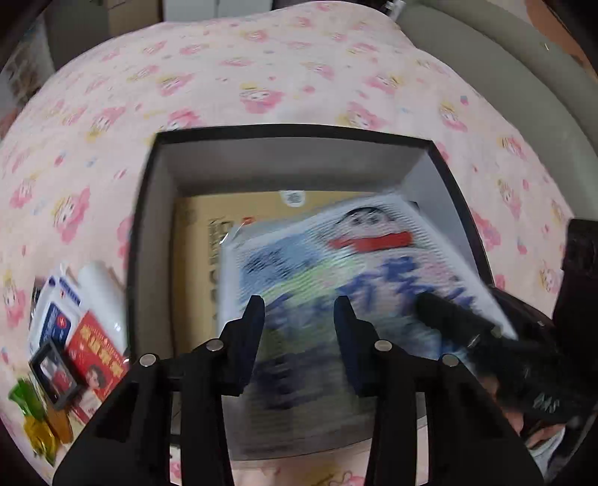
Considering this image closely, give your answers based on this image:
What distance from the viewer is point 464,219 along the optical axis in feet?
0.64

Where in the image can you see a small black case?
(52, 370)

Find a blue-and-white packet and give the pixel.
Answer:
(56, 318)

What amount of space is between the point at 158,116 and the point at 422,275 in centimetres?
42.6

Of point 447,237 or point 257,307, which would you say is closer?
point 257,307

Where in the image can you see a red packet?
[97, 359]

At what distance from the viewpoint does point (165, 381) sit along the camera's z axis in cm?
6.3

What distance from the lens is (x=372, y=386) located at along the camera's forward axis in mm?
64

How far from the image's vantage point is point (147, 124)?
0.28 meters

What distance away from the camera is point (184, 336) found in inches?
6.95

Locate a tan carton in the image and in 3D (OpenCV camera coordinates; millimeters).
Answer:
(192,262), at (-100, 17, 202)

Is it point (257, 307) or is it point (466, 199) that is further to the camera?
point (466, 199)

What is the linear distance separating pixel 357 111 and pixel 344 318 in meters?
0.40

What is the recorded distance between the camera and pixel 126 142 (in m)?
0.26

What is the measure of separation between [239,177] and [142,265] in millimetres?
139

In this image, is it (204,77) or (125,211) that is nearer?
(125,211)

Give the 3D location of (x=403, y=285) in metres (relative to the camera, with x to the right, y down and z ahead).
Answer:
(0.065, 0.025, 0.129)

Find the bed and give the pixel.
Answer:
(261, 75)

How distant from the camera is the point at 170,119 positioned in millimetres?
293

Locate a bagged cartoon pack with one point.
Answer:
(355, 269)

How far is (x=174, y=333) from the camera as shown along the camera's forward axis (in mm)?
176

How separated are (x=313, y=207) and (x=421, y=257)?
0.14 metres

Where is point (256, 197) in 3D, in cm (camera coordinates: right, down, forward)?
(-4.4, -5.0, 23.9)
